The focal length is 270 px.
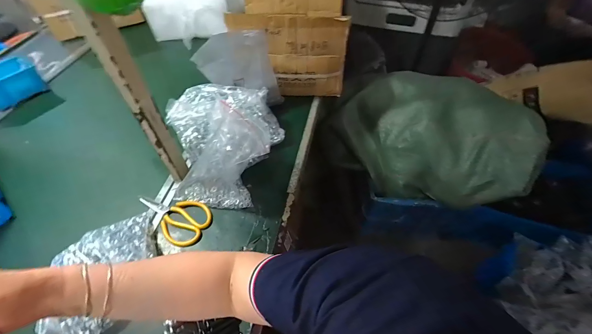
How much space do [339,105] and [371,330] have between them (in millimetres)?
998

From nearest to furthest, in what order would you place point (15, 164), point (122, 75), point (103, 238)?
point (122, 75) → point (103, 238) → point (15, 164)

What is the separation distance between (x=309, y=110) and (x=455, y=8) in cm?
109.3

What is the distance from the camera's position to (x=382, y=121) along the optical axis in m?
1.059

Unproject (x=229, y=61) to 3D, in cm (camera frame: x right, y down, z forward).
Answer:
(-18.4, -29.3, 76.2)

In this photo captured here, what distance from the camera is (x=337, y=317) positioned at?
0.775ft

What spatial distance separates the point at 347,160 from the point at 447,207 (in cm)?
44.5

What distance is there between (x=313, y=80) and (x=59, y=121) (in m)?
0.864

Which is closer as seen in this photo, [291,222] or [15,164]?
[15,164]

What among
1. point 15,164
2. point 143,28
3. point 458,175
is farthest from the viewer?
point 143,28

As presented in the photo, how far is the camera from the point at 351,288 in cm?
23.9

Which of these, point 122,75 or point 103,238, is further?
point 103,238

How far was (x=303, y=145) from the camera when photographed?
0.768m

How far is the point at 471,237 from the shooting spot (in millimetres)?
1187

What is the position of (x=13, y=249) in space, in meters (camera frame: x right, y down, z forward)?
(-0.624, 0.183, 0.607)

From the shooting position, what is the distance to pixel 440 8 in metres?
1.383

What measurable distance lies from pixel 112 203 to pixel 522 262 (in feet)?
4.929

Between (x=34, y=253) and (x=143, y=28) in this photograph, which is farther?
(x=143, y=28)

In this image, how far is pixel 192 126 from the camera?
25.49 inches

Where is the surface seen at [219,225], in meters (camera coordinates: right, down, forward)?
(-0.175, 0.133, 0.627)

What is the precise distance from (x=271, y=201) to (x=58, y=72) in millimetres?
842

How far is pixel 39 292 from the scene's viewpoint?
272mm

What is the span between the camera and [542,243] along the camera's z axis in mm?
1085
